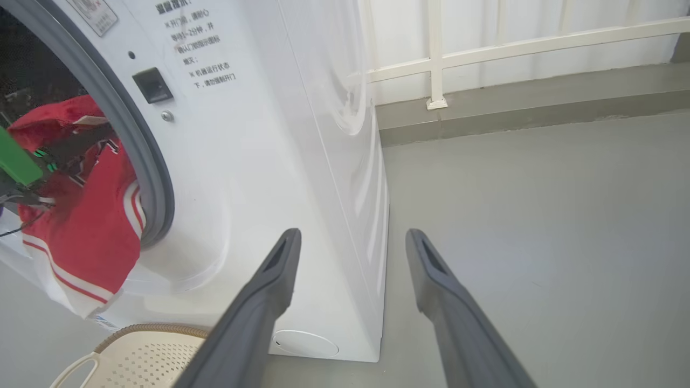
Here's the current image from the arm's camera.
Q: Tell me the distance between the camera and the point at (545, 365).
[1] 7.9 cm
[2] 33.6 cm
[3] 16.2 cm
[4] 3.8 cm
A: 2
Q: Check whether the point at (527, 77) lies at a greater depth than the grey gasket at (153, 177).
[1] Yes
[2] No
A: 1
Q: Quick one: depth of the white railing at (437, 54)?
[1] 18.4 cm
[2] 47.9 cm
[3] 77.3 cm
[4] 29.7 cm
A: 3
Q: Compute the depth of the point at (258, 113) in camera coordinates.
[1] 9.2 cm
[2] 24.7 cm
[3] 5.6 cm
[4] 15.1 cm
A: 4
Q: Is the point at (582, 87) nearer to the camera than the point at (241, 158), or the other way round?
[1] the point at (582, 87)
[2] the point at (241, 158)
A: 2
